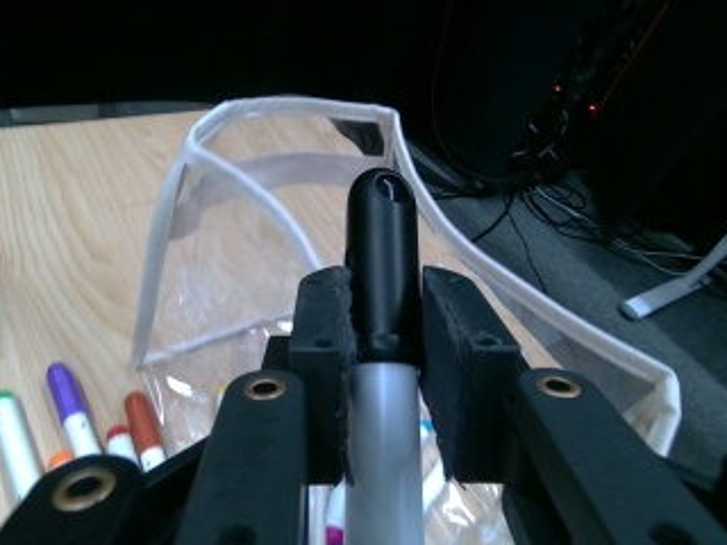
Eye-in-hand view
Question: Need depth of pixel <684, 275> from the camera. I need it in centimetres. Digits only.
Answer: 182.6

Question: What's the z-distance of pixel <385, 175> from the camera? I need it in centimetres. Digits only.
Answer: 11.7

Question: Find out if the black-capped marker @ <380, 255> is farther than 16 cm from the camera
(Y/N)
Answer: N.

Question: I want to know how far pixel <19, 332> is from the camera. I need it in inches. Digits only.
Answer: 14.1

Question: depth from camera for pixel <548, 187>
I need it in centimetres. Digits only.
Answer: 203.6

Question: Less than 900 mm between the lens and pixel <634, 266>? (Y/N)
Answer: N.

